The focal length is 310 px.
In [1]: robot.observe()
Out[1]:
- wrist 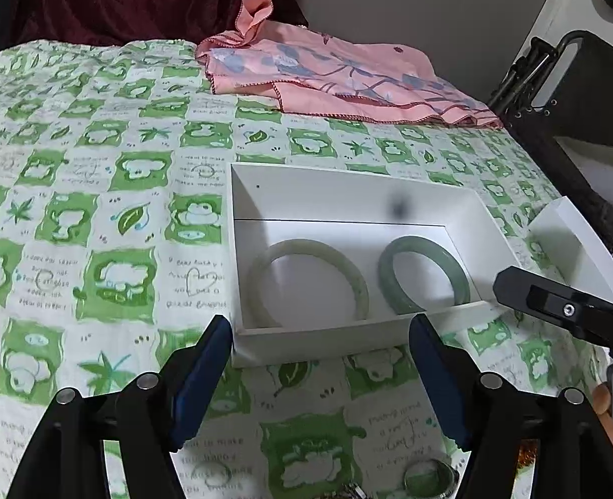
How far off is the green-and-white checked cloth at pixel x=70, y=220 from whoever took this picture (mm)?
154 millimetres
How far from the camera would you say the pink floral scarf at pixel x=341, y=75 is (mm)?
371 millimetres
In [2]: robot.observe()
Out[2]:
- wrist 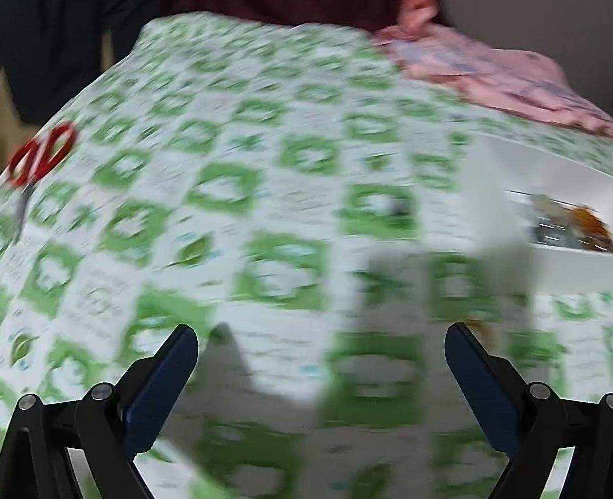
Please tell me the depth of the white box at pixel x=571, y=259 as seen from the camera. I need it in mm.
119 millimetres
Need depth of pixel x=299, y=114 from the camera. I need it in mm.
240 millimetres
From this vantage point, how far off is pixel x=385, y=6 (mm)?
372 millimetres
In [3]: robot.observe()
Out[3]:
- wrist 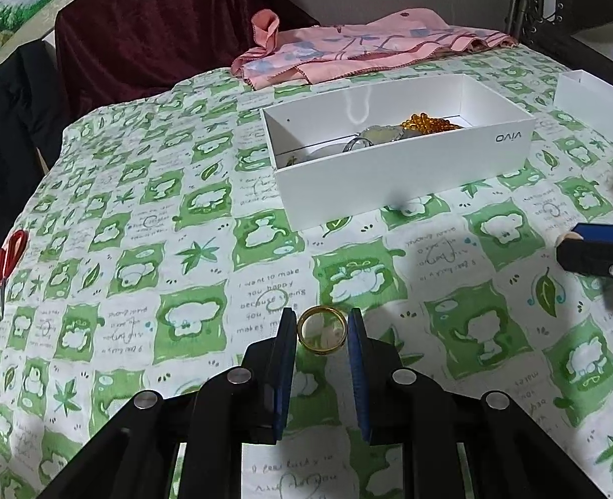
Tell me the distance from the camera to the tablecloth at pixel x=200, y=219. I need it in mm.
213 millimetres
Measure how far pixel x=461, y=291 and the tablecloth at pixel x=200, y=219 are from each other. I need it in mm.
176 millimetres
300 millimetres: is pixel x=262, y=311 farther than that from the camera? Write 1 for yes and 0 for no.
0
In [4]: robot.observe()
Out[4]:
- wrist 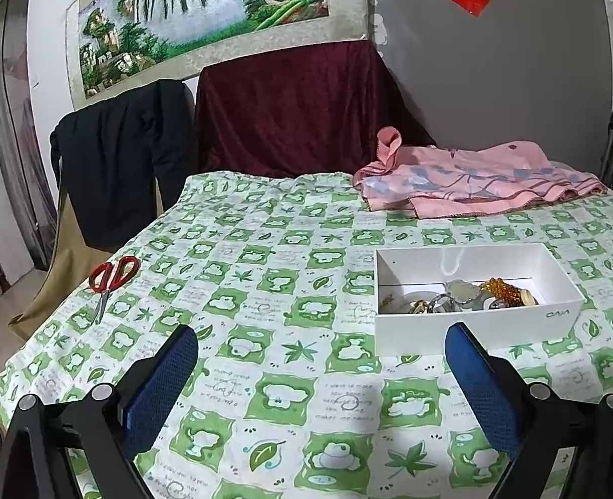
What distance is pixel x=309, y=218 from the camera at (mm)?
483 millimetres
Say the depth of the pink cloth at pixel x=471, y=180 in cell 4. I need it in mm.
483 millimetres
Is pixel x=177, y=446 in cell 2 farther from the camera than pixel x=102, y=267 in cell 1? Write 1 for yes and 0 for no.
0
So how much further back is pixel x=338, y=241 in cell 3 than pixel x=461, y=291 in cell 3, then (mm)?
38 millimetres
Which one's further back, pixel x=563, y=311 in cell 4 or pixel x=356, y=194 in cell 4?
pixel x=356, y=194 in cell 4
